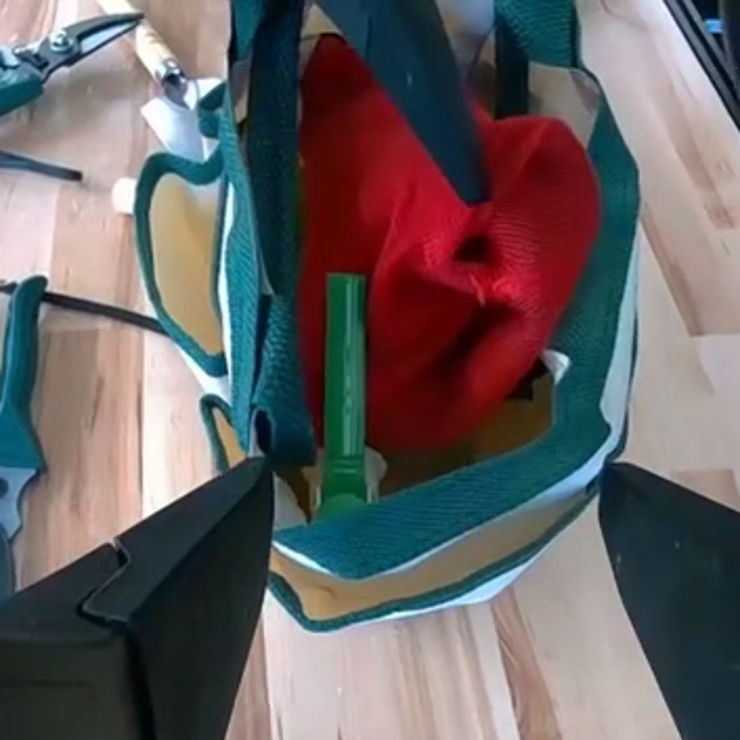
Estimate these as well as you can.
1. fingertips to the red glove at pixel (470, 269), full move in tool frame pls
right by 0.5 in, then up by 1.0 in, then forward by 2.5 in
